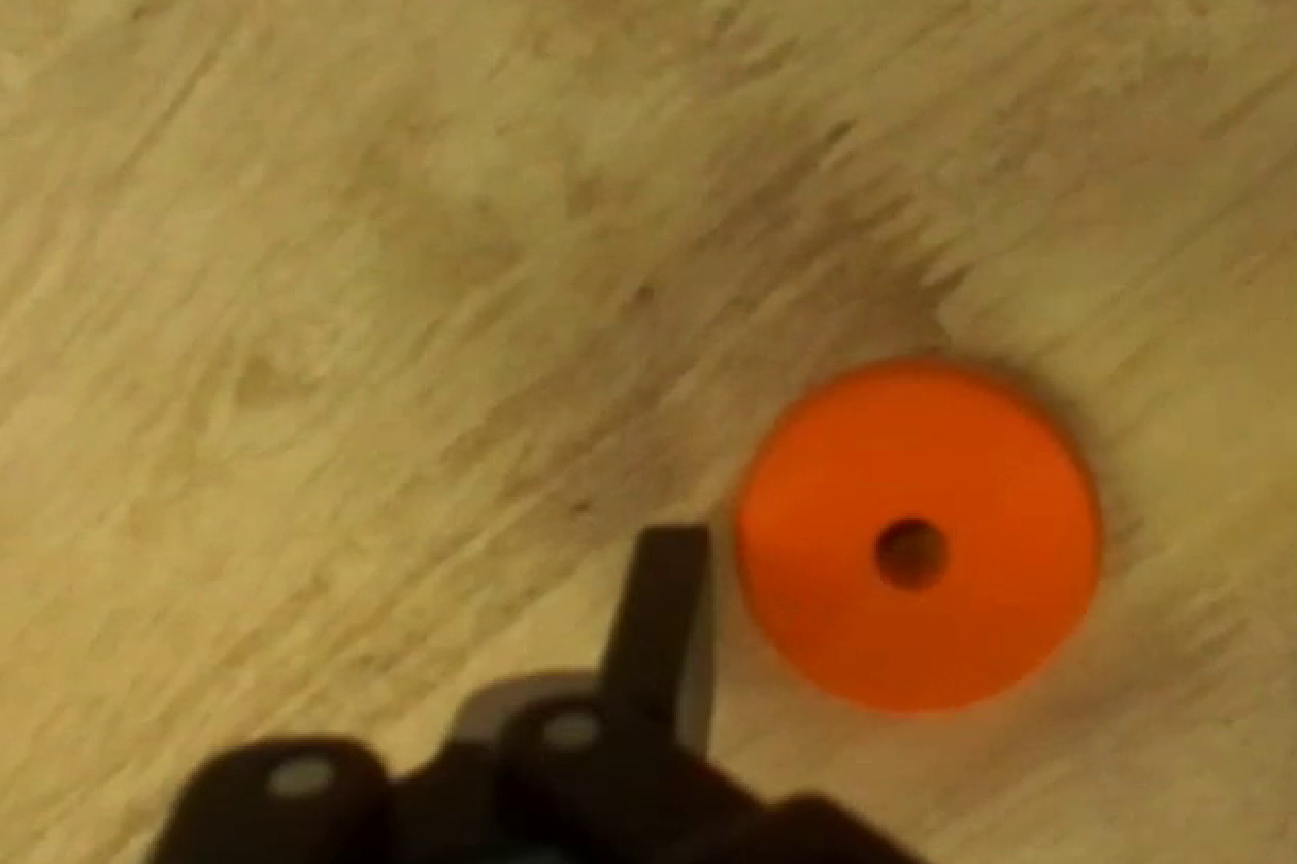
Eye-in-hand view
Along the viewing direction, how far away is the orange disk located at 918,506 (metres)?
0.154 m
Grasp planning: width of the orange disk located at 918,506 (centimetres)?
3.7 cm
